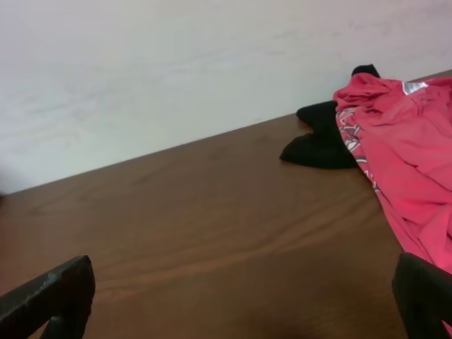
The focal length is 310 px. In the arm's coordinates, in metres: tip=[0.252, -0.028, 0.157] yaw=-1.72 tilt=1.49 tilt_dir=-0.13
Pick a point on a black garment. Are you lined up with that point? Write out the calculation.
Black garment: at (320, 141)
Going straight down, the gripper lands: below the picture
Error right in the picture ≈ 0.085 m
Error up in the picture ≈ 0.364 m
Picture right, in the arm's axes = (cos(yaw), sin(yaw)) = (cos(-1.72), sin(-1.72)) = (-0.149, -0.989)
Picture up, in the arm's axes = (-sin(yaw), cos(yaw)) = (0.989, -0.149)
Move = error right × picture right + error up × picture up = 0.085 × (-0.149, -0.989) + 0.364 × (0.989, -0.149) = (0.347, -0.138) m
New position = tip + move = (0.252, -0.028) + (0.347, -0.138) = (0.599, -0.166) m
Distance to move = √(0.347² + (-0.138)²) = 0.373 m
Lined up (within 0.02 m)? 0.373 ≥ 0.02, so no
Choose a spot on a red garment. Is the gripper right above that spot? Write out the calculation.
Red garment: at (441, 161)
Going straight down, the gripper lands: below the picture
Error right in the picture ≈ 0.197 m
Error up in the picture ≈ 0.242 m
Picture right, in the arm's axes = (cos(yaw), sin(yaw)) = (cos(-1.72), sin(-1.72)) = (-0.149, -0.989)
Picture up, in the arm's axes = (-sin(yaw), cos(yaw)) = (0.989, -0.149)
Move = error right × picture right + error up × picture up = 0.197 × (-0.149, -0.989) + 0.242 × (0.989, -0.149) = (0.210, -0.231) m
New position = tip + move = (0.252, -0.028) + (0.210, -0.231) = (0.462, -0.259) m
Distance to move = √(0.210² + (-0.231)²) = 0.312 m
Lined up (within 0.02 m)? 0.312 ≥ 0.02, so no
